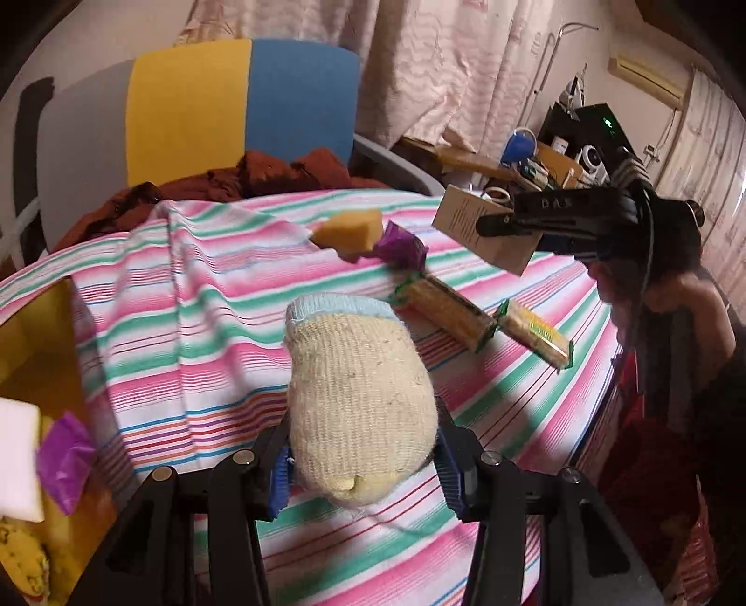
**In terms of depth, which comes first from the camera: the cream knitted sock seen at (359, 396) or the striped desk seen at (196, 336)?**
The cream knitted sock

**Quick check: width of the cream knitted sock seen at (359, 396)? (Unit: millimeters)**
51 mm

